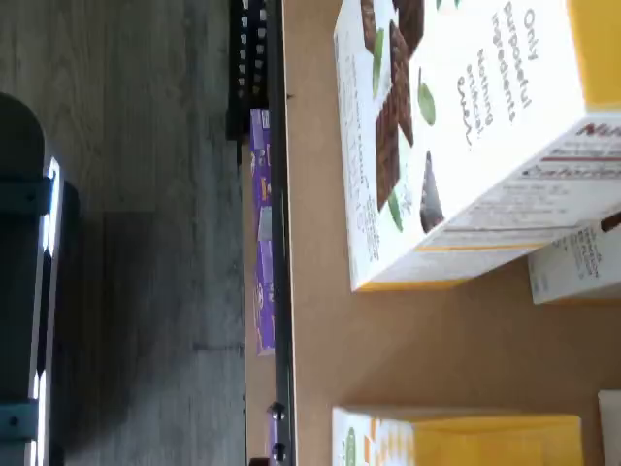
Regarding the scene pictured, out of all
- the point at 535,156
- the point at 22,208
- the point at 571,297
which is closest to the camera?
the point at 535,156

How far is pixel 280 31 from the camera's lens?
0.323m

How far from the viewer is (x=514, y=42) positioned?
0.119 m

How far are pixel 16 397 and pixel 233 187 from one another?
531mm

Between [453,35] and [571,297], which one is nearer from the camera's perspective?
[453,35]

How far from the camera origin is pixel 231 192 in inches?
40.85

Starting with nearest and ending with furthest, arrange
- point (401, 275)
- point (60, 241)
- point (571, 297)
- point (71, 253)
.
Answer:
point (401, 275)
point (571, 297)
point (60, 241)
point (71, 253)

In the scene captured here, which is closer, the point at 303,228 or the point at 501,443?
the point at 501,443

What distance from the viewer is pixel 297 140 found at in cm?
30.1

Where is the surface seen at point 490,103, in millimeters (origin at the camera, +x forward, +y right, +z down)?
(130, 38, -31)

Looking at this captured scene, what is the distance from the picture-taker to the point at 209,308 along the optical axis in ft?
3.216

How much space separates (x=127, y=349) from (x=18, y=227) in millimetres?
354

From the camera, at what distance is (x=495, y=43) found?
0.127 meters

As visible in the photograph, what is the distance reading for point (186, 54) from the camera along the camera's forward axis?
3.576 ft

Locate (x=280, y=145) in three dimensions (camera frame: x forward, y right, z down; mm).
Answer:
(321, -21, -54)

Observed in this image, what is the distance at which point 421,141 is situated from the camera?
0.173 metres

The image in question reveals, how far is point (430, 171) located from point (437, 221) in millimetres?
15

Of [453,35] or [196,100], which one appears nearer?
[453,35]

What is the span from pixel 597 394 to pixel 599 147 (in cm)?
21.3

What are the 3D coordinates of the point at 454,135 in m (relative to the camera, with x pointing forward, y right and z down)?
(0.150, 0.035, -0.028)

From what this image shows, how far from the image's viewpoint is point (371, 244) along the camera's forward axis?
0.241 metres

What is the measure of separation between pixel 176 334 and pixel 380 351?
0.738m

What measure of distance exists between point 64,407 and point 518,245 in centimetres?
88.2
